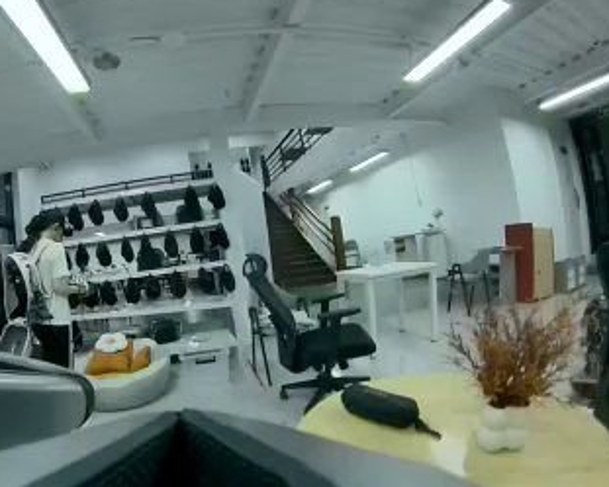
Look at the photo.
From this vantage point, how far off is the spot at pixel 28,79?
5.2 ft.

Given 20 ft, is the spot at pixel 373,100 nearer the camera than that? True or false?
True.

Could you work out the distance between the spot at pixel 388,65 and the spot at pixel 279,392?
11.3 ft.

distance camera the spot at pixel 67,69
4.5 ft.

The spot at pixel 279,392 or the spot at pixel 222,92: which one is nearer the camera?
The spot at pixel 279,392.

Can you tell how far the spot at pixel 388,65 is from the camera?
10.6 ft.

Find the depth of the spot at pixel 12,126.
6.6 ft.

